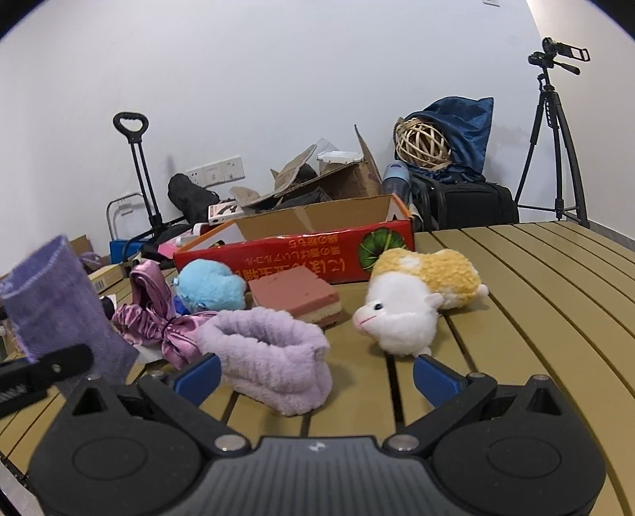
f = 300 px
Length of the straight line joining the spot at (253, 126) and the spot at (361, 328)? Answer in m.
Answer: About 1.068 meters
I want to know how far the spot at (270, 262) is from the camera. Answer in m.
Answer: About 0.371 meters
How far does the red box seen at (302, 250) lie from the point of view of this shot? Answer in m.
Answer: About 0.357 meters
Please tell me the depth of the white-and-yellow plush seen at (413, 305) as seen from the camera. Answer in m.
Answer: About 0.203 meters
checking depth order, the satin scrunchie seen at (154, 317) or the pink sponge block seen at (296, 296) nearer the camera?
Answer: The satin scrunchie
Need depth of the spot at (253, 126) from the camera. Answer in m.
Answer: About 1.007 meters
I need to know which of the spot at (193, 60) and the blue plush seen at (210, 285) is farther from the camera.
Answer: The spot at (193, 60)
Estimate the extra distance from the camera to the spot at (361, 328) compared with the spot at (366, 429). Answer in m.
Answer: About 0.047 meters
